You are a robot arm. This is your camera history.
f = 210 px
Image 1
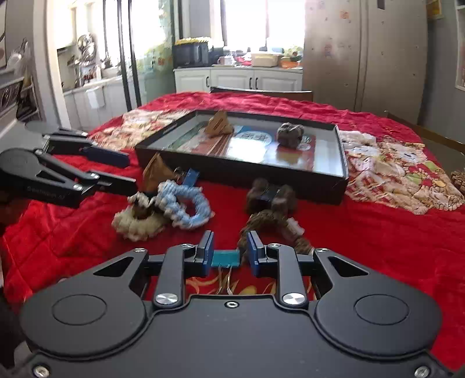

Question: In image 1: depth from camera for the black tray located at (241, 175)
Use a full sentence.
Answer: From the lens, the black tray located at (241, 175) is about 28.2 cm away.

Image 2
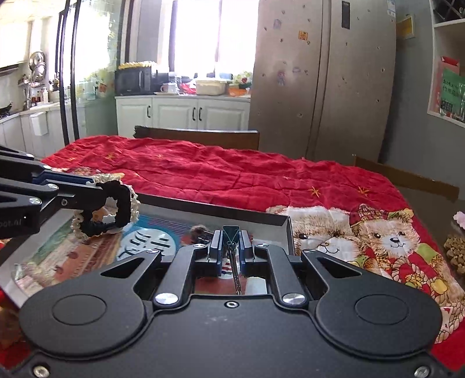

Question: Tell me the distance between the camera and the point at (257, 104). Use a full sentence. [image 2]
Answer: Measured from the camera, the point at (257, 104) is 127.1 cm away.

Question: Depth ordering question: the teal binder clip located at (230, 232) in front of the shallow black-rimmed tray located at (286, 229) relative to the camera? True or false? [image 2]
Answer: true

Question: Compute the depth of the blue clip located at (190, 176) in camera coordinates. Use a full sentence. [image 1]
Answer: Along the camera's viewing axis, the blue clip located at (190, 176) is 30.1 cm out.

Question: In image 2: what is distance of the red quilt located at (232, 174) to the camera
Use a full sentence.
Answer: In camera coordinates, the red quilt located at (232, 174) has a depth of 43.0 cm.

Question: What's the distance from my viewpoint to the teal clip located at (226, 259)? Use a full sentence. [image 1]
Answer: The teal clip located at (226, 259) lies at roughly 19.1 cm from the camera.

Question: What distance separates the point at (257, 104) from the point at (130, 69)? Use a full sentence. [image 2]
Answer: The estimated distance from the point at (130, 69) to the point at (257, 104) is 134.8 cm.

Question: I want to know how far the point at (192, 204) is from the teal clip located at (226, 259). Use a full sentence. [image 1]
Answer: The segment joining the point at (192, 204) and the teal clip located at (226, 259) has a length of 8.8 cm.

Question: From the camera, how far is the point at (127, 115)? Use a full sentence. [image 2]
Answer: The photo places the point at (127, 115) at a depth of 189.1 cm.

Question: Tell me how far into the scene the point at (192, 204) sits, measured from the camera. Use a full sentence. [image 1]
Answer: The point at (192, 204) is at a depth of 25.5 cm.

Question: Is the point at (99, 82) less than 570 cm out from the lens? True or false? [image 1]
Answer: true

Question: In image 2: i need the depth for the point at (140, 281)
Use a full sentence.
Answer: The distance from the camera to the point at (140, 281) is 6.5 cm.

